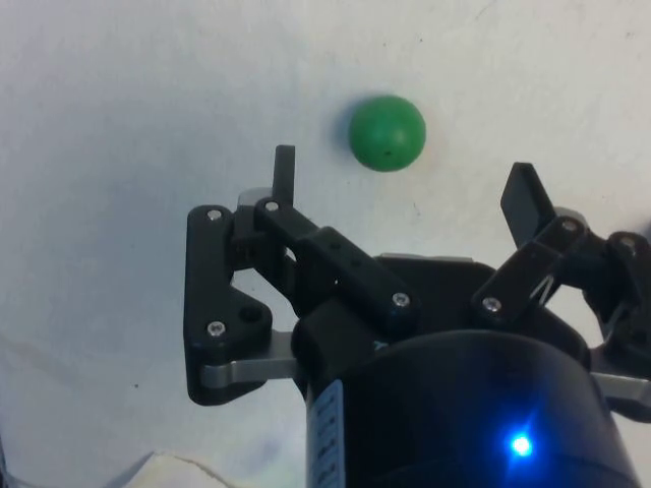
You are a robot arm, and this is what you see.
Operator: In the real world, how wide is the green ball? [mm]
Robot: 43
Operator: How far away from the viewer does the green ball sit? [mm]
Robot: 338
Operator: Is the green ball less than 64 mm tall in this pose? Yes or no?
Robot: yes
